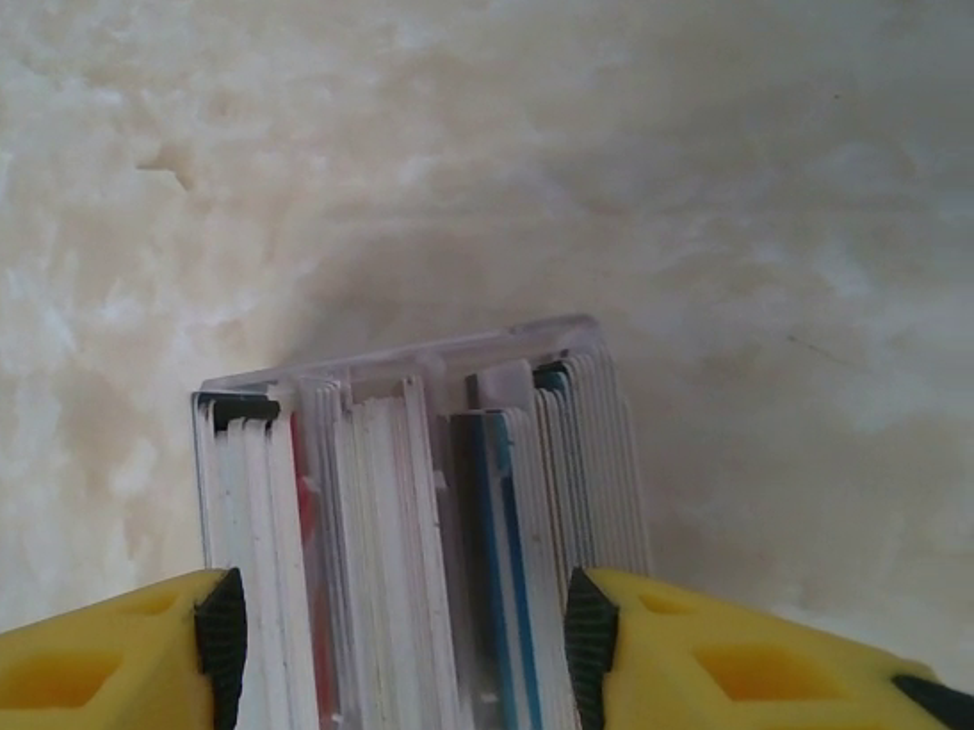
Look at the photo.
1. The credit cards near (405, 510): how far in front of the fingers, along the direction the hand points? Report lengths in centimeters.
About 3.0 centimeters.
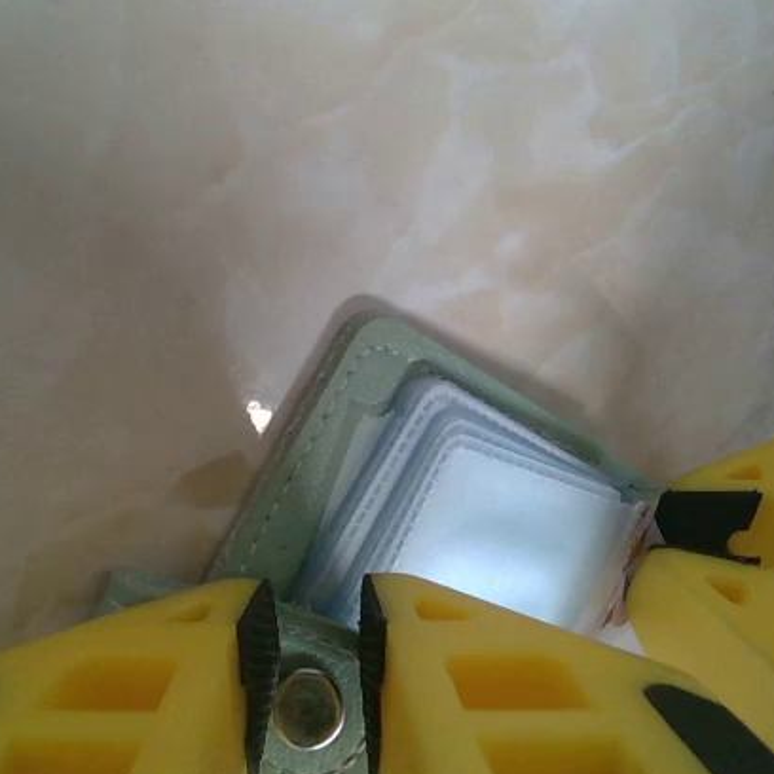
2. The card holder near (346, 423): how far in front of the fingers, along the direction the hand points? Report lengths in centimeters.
About 1.1 centimeters.
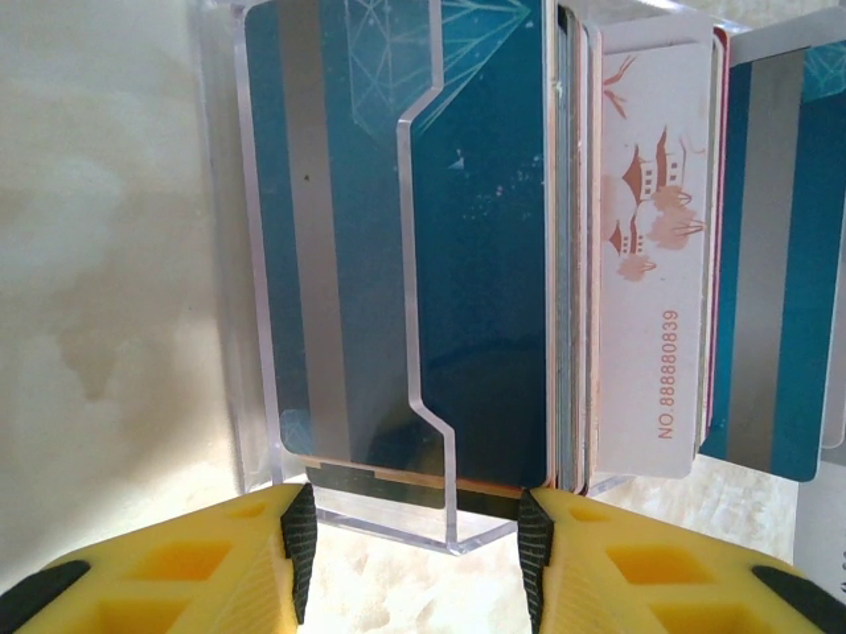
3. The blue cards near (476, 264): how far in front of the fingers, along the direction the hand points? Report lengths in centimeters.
About 0.9 centimeters.
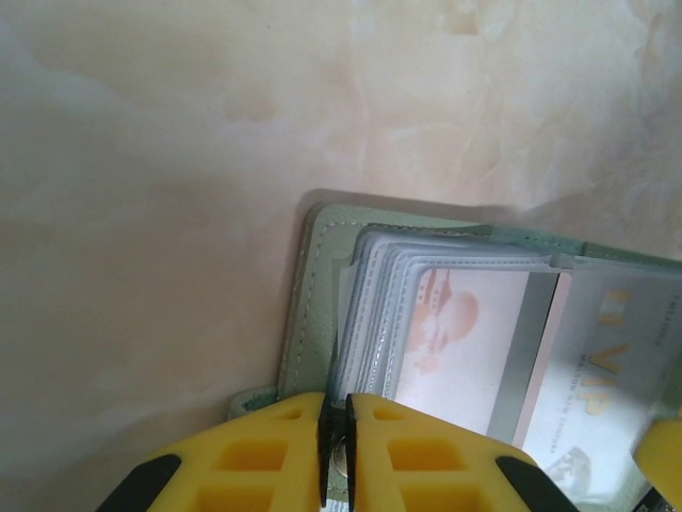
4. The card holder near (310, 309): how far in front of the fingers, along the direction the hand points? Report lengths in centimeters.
About 0.6 centimeters.
